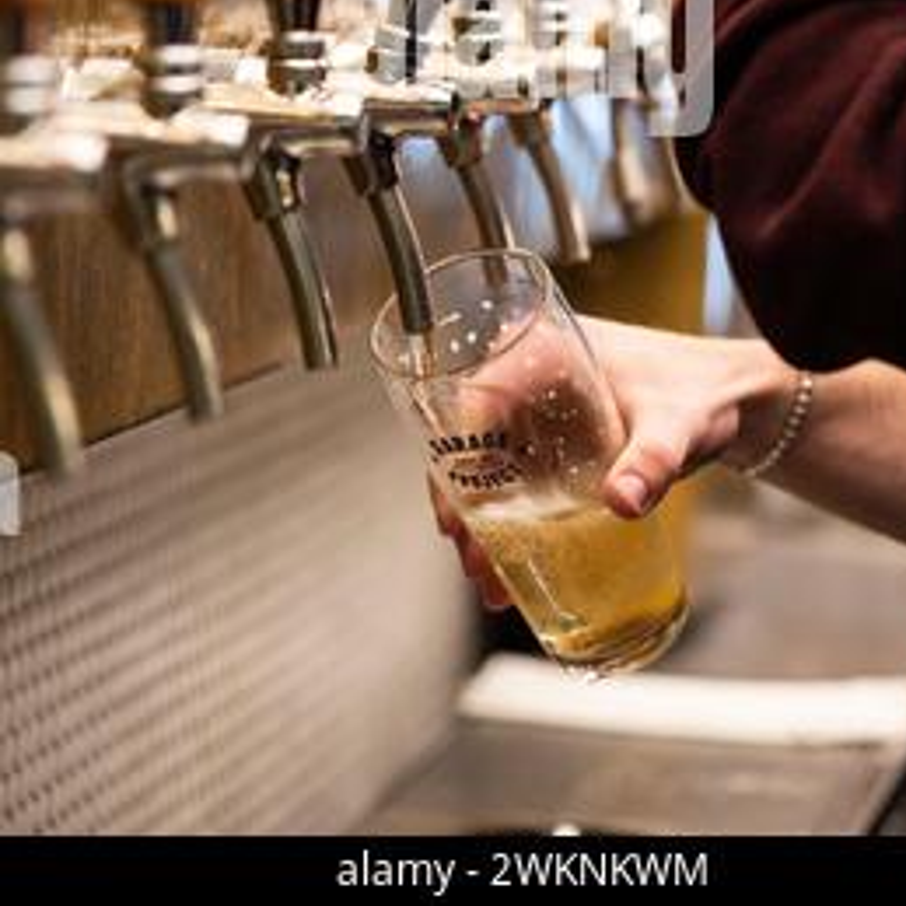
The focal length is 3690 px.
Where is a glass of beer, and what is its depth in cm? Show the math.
Position in the image: (533, 459)
Opposite edges: (439, 264), (634, 666)
Size in the image = √((634 − 439)² + (666 − 264)²) = 447 px
True size ≈ 15.7 cm
Distance = focal length × true size ÷ size in the image = 3690 × 15.7 ÷ 447 = 129.6 cm
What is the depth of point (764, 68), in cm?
114.7
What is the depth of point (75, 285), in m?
1.273
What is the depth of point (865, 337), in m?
1.166
